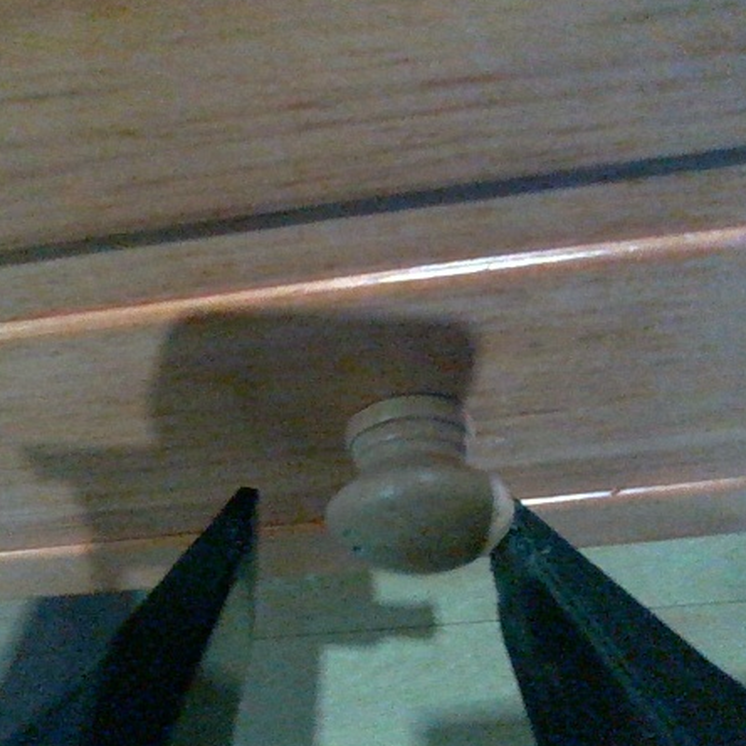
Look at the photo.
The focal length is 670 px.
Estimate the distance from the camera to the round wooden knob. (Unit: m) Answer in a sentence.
The range from the camera to the round wooden knob is 0.079 metres.
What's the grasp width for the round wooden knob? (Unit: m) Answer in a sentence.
The breadth of the round wooden knob is about 0.019 metres.
